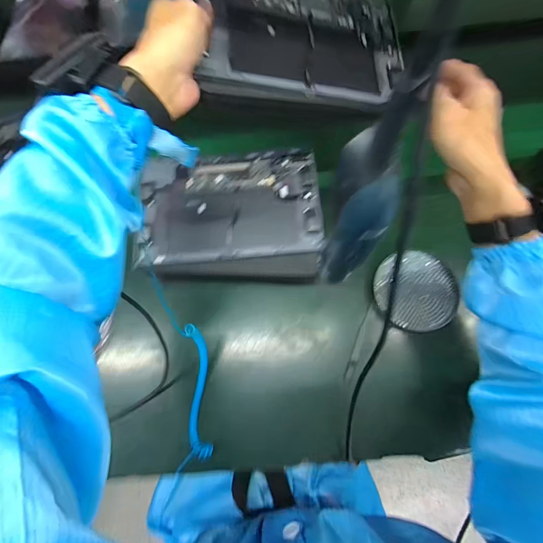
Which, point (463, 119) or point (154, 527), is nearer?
point (463, 119)

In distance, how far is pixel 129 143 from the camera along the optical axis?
23.8 cm

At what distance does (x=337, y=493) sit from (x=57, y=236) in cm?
50.1

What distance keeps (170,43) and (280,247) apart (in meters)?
0.238

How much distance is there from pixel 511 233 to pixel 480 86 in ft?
0.486

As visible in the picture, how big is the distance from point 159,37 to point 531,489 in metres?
0.466

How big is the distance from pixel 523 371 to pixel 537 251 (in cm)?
11.4

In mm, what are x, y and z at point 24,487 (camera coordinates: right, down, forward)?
(-125, 110, 149)

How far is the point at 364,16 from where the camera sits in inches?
14.39

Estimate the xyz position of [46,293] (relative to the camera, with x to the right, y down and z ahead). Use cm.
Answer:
(-16.0, 1.6, 20.8)

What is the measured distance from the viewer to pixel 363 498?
468mm

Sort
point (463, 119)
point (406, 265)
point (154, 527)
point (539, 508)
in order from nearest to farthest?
point (539, 508) → point (463, 119) → point (406, 265) → point (154, 527)

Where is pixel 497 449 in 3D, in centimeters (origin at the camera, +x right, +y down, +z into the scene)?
(20.3, 16.0, 26.3)

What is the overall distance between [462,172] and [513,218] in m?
0.063

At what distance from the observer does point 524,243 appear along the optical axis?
0.269m

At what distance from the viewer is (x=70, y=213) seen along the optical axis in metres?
0.211

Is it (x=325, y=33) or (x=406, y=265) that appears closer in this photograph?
(x=325, y=33)

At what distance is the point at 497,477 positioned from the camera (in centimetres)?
25.3

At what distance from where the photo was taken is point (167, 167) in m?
0.438

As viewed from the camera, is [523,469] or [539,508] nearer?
[539,508]

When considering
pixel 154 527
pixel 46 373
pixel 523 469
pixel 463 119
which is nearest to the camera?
pixel 46 373

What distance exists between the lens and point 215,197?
1.381 ft

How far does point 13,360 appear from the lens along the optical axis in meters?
0.155
